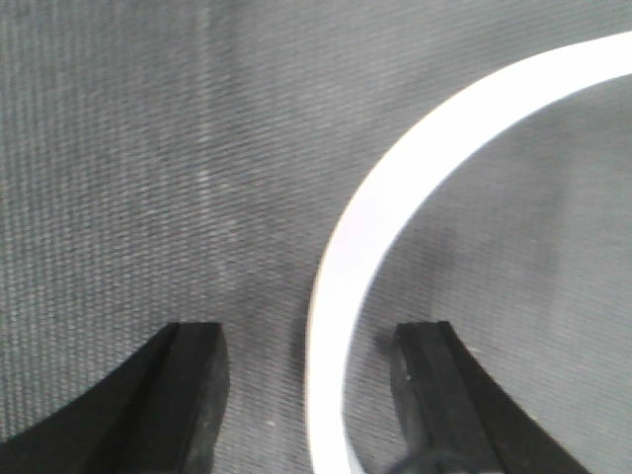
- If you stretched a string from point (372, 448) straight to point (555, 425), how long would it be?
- 47 mm
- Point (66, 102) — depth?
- 108 mm
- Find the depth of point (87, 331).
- 115 mm
